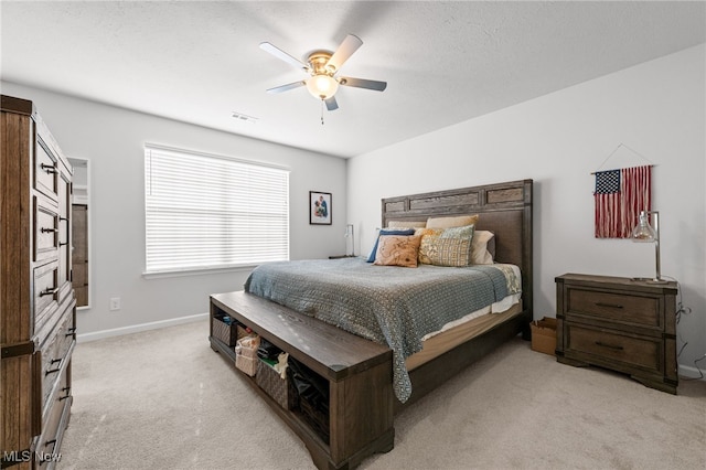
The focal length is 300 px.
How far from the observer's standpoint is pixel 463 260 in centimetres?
283

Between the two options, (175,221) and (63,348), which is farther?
(175,221)

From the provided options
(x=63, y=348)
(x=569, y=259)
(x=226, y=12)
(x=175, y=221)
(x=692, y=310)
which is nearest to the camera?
(x=63, y=348)

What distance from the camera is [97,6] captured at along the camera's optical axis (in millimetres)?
1783

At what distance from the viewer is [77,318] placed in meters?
2.99

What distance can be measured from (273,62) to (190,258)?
8.42 feet

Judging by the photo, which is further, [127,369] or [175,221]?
[175,221]

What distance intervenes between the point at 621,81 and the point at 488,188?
1.35 metres

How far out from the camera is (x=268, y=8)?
5.92 ft

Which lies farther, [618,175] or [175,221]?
[175,221]

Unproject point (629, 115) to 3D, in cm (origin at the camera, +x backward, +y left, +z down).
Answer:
(-251, -232, -100)

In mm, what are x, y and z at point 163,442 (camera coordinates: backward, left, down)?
(-1562, 986, 1084)

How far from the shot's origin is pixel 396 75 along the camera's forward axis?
2.58m

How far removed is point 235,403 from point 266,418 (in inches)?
11.2

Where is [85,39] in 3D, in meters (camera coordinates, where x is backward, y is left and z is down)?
(-2.07, 1.85, -1.35)

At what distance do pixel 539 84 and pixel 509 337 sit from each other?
235 centimetres

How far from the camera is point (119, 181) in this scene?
3240 millimetres

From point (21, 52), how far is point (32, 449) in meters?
2.80

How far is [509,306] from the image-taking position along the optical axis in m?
2.75

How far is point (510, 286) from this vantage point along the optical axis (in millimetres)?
2756

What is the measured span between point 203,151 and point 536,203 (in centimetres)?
390

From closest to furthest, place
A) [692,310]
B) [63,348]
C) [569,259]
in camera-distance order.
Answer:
[63,348]
[692,310]
[569,259]

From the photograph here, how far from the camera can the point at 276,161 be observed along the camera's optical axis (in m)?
4.45
